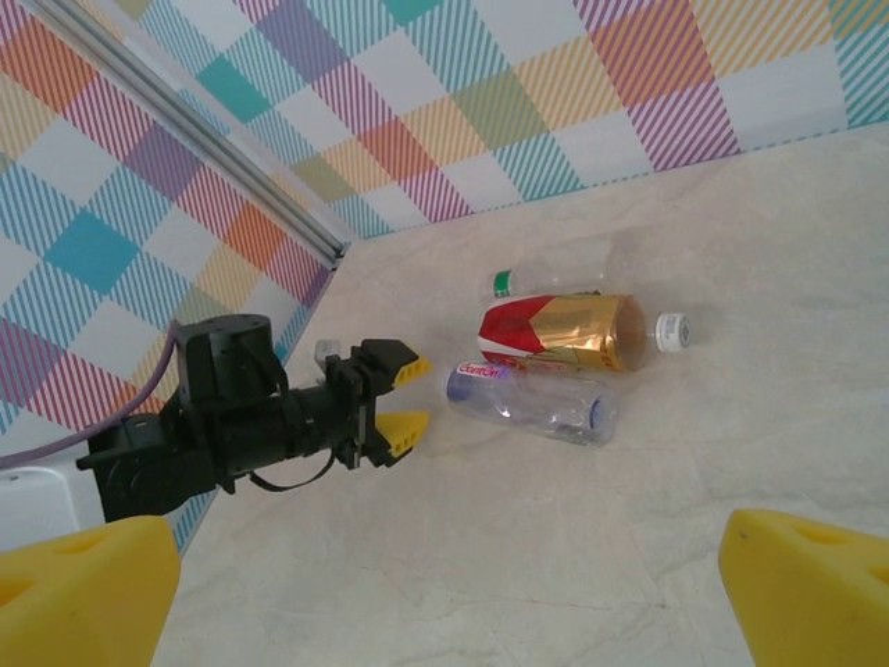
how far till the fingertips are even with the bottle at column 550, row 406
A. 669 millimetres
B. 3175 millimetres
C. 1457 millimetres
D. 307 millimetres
D
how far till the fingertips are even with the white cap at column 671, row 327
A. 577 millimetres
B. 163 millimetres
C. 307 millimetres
C
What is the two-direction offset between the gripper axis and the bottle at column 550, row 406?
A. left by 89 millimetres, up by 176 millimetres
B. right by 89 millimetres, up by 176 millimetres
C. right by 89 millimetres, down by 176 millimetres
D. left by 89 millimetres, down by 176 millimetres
C
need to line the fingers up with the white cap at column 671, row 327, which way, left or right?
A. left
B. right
B
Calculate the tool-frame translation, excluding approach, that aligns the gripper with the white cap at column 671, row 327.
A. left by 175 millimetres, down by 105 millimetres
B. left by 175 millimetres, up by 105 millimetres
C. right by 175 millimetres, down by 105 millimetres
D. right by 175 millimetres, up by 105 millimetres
C
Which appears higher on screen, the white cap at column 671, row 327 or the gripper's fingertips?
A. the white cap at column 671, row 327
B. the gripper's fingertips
A
